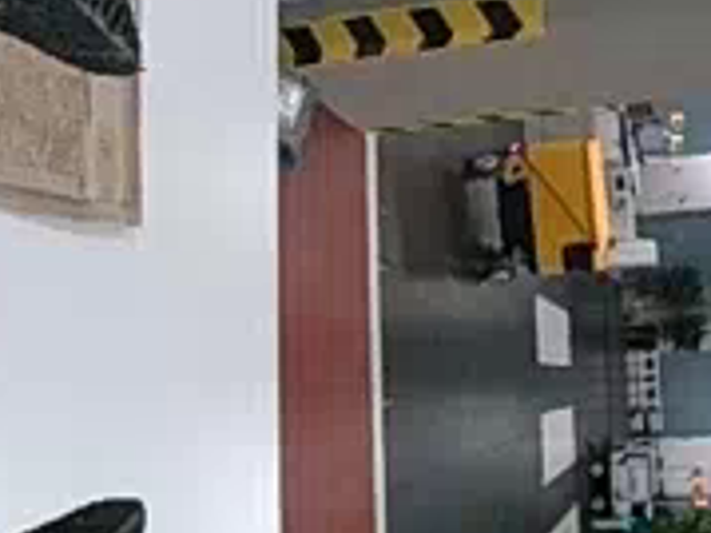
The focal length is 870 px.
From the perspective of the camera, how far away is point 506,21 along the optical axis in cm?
222.6

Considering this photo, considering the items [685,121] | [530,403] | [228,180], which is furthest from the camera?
[685,121]

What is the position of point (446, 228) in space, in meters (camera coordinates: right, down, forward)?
(0.473, -0.190, 4.358)

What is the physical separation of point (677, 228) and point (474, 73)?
9.09 m

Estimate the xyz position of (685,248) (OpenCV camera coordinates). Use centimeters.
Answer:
(428.0, -23.6, 1072.8)

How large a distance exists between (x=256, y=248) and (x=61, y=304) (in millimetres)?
198

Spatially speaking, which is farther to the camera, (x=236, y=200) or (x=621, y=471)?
(x=621, y=471)

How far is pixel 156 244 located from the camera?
508 millimetres

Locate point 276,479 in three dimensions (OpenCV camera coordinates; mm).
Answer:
(-53, 149, 617)

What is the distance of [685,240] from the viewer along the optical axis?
10.71m

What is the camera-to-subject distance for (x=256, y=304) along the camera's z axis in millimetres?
611

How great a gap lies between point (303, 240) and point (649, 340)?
9.05 m

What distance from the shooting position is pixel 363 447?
10.267ft

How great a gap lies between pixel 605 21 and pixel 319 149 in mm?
1093

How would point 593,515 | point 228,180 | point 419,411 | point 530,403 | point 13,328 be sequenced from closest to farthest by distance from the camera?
1. point 13,328
2. point 228,180
3. point 419,411
4. point 530,403
5. point 593,515

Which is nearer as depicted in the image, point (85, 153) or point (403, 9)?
point (85, 153)

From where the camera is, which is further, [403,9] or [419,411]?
[419,411]

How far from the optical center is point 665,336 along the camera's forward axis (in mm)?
10780

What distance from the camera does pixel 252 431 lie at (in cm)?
59.5

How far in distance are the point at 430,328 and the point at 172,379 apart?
3497 millimetres

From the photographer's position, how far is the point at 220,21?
1.944ft

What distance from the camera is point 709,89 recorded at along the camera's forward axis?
2642 mm

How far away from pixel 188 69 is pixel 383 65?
202.4cm
